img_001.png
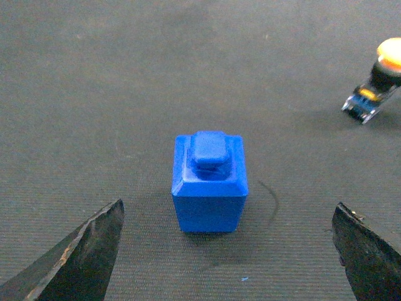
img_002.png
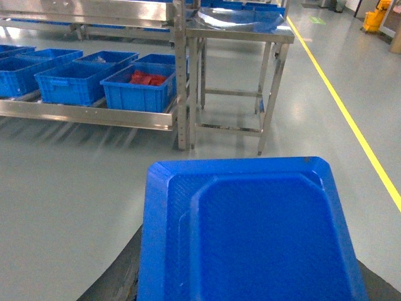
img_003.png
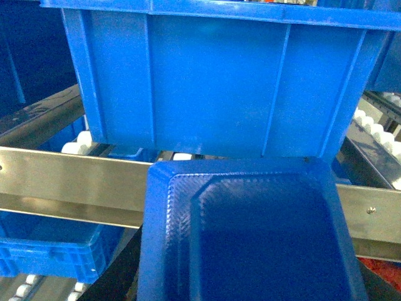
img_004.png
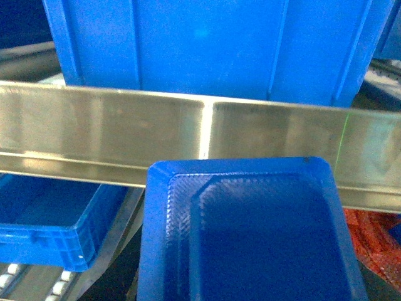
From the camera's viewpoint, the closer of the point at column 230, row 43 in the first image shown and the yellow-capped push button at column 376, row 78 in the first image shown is the yellow-capped push button at column 376, row 78 in the first image shown.
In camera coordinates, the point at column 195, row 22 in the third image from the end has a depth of 136.9 centimeters.
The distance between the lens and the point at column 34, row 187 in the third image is 28.5 centimeters.
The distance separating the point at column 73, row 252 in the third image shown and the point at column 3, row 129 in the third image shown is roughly 48.4 centimeters.
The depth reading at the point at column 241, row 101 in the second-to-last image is 26.6 centimeters.
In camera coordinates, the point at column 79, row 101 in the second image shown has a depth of 146.1 centimeters.
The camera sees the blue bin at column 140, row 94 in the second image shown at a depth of 138.1 centimeters.
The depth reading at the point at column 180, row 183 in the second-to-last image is 7.5 centimeters.
